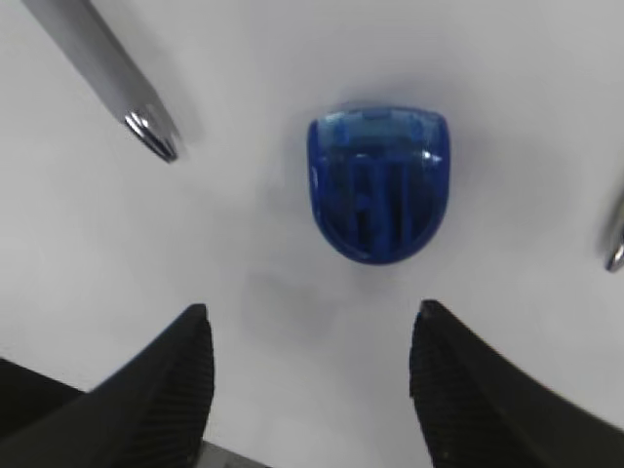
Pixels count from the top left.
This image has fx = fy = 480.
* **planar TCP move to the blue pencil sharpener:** right 1.9 cm, then up 2.9 cm
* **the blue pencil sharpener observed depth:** 12.5 cm
